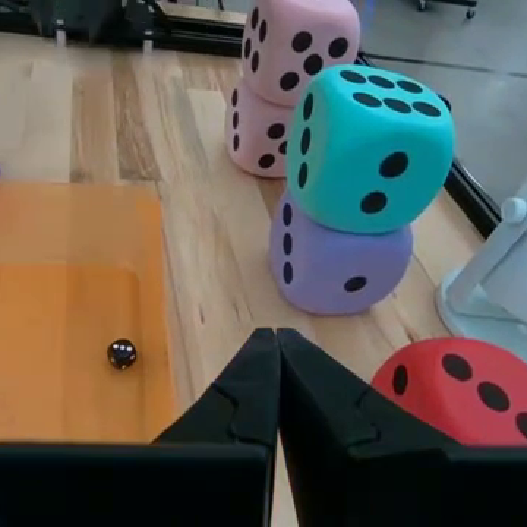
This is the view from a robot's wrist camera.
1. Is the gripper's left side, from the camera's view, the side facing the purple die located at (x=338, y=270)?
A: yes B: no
B
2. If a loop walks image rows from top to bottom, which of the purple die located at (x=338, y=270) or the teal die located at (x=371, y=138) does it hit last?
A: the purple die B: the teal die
A
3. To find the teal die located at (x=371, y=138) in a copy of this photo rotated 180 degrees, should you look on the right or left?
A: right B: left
B
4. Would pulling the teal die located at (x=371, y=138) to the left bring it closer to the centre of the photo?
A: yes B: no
A
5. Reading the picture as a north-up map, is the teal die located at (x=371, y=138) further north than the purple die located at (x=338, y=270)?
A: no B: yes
B
